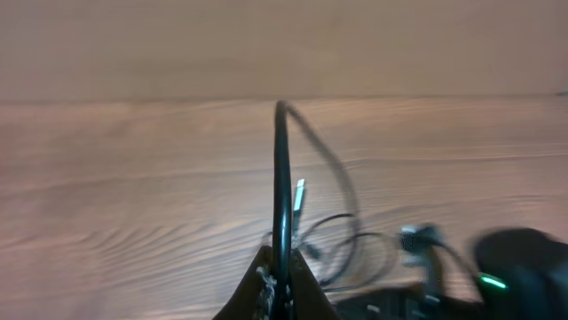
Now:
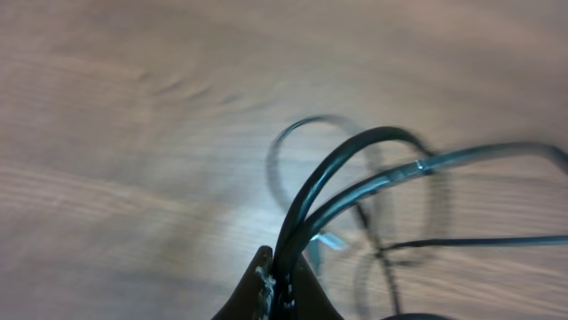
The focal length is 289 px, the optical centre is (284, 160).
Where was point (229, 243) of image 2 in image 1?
out of view
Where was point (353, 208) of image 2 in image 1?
hidden
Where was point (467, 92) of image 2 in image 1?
[328, 163]
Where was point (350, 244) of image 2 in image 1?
hidden
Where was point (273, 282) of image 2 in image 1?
on the gripper
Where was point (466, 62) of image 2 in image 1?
[323, 142]
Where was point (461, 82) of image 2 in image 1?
[322, 158]
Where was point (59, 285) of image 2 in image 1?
out of view
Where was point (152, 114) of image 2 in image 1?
[99, 260]
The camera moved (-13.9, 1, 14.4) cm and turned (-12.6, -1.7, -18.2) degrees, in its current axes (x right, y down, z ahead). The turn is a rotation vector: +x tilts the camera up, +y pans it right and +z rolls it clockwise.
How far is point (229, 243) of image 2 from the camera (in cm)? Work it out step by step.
In image 1: out of view, so can't triangulate
Estimated depth ≈ 28.4 cm
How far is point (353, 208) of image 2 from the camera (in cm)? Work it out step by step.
In image 1: hidden, so can't triangulate
Estimated depth ≈ 32.0 cm
